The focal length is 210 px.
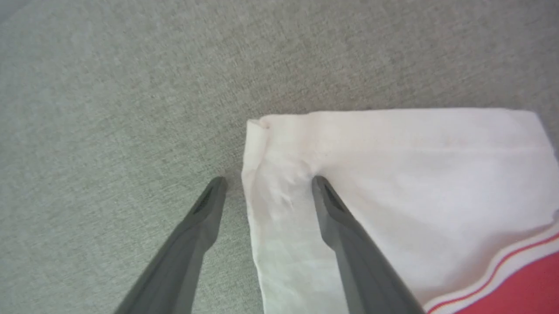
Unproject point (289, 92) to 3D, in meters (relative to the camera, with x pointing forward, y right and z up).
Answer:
(0.096, 0.005, 0.027)

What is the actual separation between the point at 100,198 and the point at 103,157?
0.89 inches

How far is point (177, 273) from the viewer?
60 millimetres

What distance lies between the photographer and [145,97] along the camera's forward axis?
3.98 inches

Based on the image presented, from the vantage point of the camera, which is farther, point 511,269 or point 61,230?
point 61,230

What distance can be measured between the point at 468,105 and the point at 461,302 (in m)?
0.093

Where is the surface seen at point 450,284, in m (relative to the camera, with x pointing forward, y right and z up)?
(0.100, 0.084, -0.065)

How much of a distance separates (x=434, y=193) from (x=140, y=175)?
142mm

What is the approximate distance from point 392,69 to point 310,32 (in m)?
0.039

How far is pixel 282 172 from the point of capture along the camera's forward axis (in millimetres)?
98

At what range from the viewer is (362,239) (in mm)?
66

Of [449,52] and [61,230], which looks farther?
[61,230]

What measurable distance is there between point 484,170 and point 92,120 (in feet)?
0.619

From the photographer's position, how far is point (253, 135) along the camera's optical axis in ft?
0.321

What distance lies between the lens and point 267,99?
98 mm

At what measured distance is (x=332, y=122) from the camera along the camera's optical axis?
0.095 meters

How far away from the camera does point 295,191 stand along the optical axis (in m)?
0.099

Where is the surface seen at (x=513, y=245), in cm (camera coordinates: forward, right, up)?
(9.5, 11.3, -4.5)

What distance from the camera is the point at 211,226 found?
8.1 centimetres

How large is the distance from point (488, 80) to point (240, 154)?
0.117m
